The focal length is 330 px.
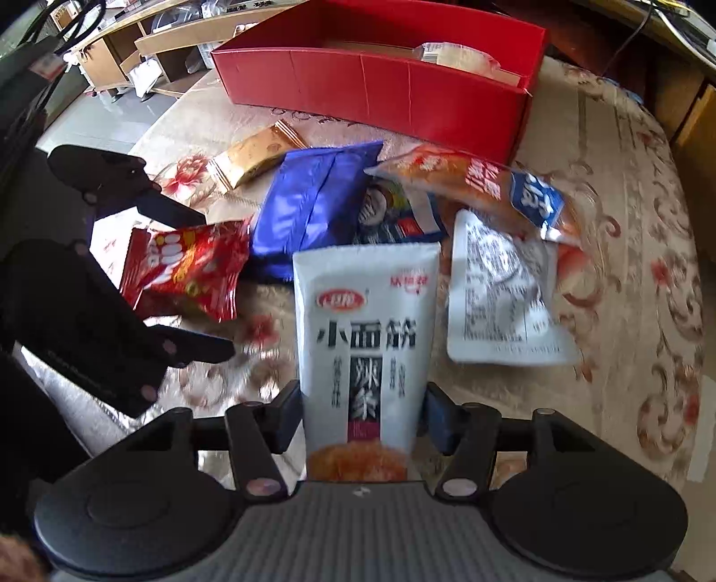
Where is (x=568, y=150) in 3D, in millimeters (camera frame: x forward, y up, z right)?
(216, 134, 173)

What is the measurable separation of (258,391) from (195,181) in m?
0.18

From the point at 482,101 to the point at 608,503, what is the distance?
21.5 centimetres

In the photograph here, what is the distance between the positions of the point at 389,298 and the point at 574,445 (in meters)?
0.08

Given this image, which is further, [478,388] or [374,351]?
[478,388]

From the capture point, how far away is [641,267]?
6.76 inches

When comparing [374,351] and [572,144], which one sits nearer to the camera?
[374,351]

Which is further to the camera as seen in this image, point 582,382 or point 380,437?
point 582,382

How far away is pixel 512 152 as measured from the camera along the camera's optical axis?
7.80 inches

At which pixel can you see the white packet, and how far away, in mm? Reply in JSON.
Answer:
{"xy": [365, 313], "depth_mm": 128}

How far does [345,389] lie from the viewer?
12.5 cm

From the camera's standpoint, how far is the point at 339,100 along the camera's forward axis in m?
0.23

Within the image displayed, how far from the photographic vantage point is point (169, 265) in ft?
0.58

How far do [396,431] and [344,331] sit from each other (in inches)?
1.70

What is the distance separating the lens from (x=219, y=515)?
0.148 feet

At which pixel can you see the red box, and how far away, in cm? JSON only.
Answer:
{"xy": [381, 85], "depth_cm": 19.7}

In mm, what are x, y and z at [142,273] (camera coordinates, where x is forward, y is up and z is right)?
(171, 23, -133)

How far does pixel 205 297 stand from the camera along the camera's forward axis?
176mm

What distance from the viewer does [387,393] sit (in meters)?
0.12
